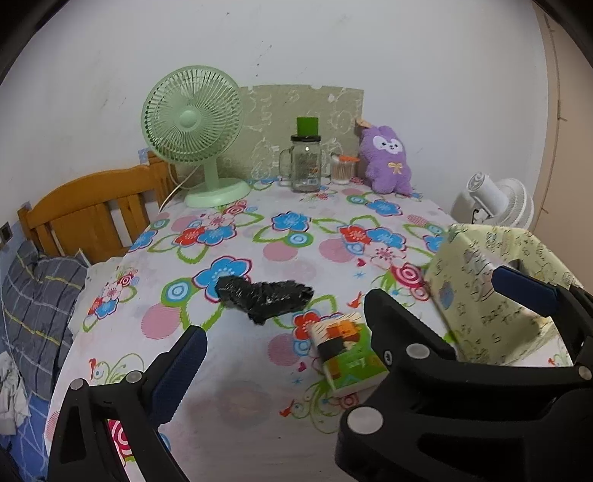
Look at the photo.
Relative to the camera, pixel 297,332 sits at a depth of 0.230 meters.
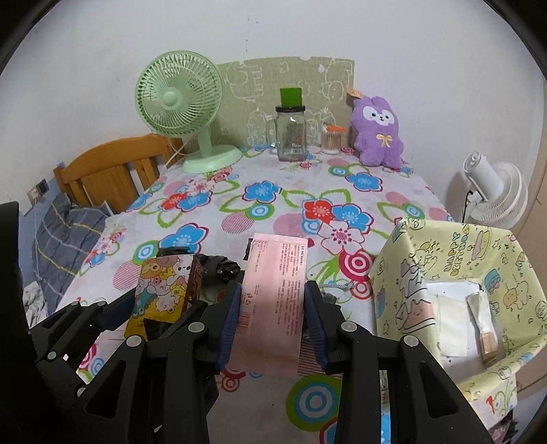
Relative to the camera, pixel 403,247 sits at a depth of 0.141 meters.
